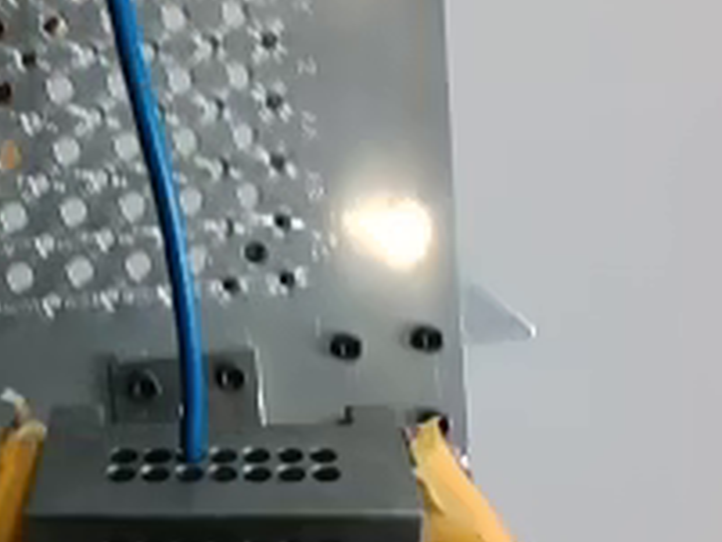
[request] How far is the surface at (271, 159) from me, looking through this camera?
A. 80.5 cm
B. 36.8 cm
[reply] B.
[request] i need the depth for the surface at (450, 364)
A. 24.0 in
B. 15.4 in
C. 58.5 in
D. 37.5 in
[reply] B.
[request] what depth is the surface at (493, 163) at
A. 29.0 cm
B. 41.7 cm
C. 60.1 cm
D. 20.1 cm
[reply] B.
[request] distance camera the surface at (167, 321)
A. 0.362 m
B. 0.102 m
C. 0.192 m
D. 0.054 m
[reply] A.
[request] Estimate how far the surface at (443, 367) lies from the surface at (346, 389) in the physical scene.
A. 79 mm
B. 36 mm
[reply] B.
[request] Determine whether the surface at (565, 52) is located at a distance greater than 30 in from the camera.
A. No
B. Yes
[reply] A.
